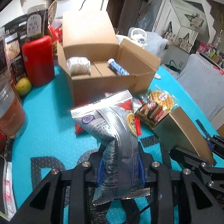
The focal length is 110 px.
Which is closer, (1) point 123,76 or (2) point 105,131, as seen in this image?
(2) point 105,131

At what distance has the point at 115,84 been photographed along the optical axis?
234 millimetres

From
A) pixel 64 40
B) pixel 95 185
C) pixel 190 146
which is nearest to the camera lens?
pixel 95 185

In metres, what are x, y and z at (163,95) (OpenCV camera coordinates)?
(0.161, -0.054, 0.299)

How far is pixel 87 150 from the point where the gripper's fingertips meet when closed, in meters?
0.086

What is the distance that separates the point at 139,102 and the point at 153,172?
23.1cm

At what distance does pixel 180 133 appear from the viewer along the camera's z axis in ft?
0.334

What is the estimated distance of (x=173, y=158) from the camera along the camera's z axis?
0.359 feet

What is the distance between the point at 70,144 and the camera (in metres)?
0.188

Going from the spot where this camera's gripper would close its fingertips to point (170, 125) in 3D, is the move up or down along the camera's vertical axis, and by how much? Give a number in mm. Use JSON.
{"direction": "up", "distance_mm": 25}

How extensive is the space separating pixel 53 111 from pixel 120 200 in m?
0.236

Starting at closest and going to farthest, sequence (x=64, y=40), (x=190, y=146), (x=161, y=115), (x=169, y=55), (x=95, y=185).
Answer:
(x=95, y=185) → (x=190, y=146) → (x=161, y=115) → (x=64, y=40) → (x=169, y=55)

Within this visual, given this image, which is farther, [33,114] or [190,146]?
[33,114]

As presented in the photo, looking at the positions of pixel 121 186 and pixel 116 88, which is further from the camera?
pixel 116 88

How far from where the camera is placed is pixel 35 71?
24.0 cm

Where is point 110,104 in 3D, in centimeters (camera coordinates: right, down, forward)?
(-0.2, -0.7, 10.0)

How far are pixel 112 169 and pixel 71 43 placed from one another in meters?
0.400

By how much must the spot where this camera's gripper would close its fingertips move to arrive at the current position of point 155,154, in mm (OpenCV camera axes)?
(81, 50, 68)

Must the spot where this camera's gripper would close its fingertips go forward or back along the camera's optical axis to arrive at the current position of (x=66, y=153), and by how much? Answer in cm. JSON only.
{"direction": "forward", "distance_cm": 4.7}

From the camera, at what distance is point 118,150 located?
0.254 ft

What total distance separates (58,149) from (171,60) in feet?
7.616

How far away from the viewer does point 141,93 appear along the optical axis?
1.033 ft

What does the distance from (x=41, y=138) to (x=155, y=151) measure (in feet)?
0.805

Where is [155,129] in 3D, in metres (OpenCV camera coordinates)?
(0.058, 0.023, 0.131)

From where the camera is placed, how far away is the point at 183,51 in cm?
154.0

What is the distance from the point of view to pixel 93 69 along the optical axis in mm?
365

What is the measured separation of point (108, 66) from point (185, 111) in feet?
1.096
